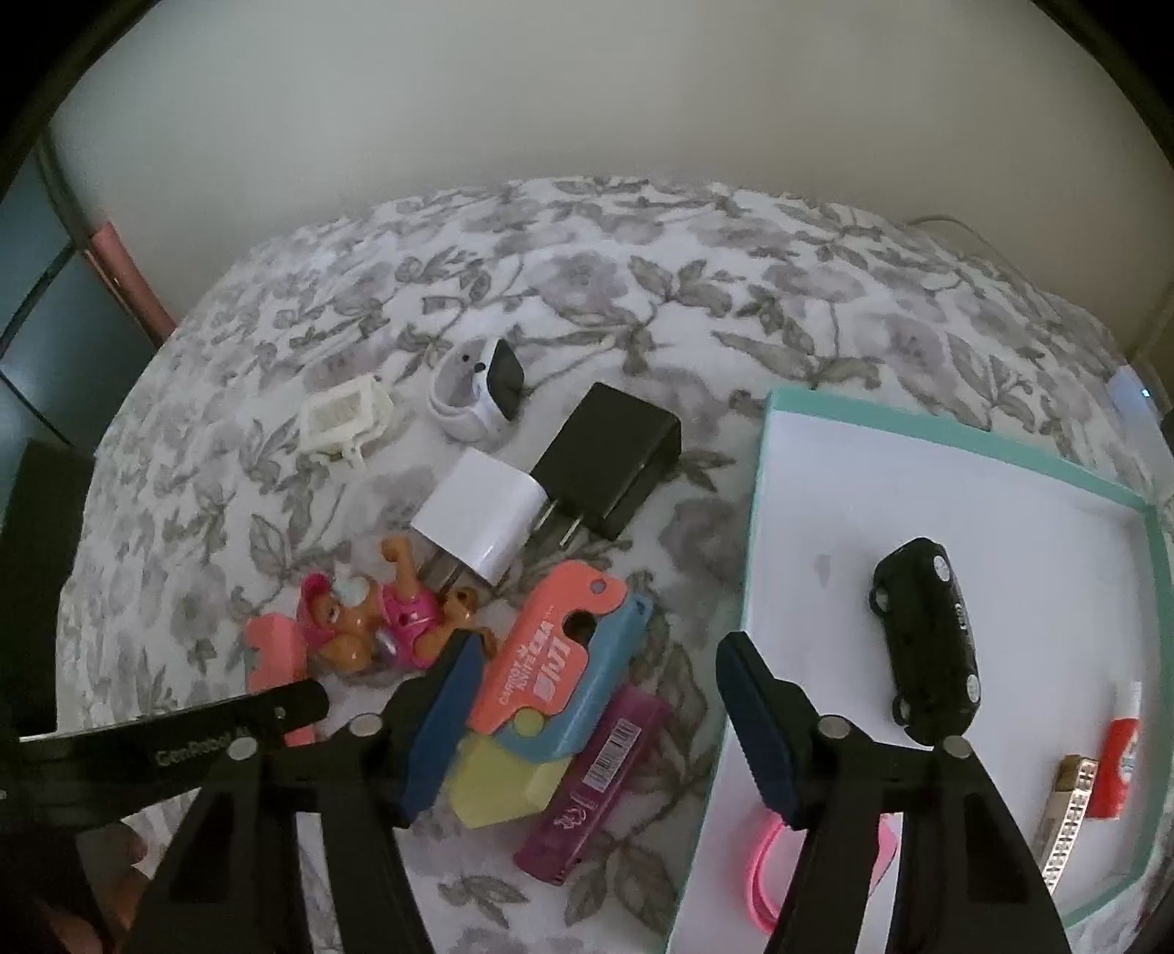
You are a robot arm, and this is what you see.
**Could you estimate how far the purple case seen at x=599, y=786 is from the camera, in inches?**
5.2 in.

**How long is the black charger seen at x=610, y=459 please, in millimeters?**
73 mm.

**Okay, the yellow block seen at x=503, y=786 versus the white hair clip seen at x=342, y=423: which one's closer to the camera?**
The yellow block.

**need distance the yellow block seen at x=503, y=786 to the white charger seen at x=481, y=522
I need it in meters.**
0.097 m.

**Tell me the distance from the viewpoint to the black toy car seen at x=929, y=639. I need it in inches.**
4.8 in.

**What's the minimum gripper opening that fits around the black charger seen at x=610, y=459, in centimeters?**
4.3 cm.

